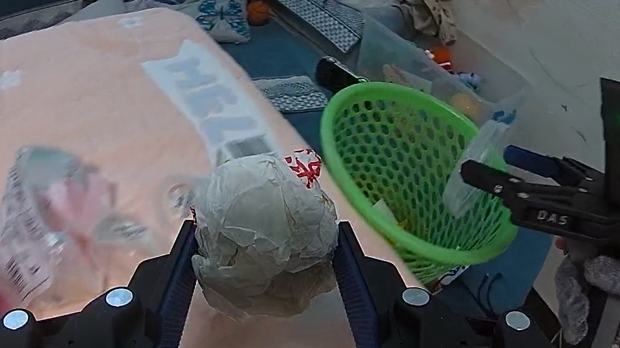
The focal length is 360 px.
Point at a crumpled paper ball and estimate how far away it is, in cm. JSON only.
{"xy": [265, 238], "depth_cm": 9.1}
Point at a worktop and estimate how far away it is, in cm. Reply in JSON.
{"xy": [43, 127], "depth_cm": 33.2}
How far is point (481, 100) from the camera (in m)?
0.636
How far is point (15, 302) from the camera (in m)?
0.181
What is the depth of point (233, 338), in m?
0.221
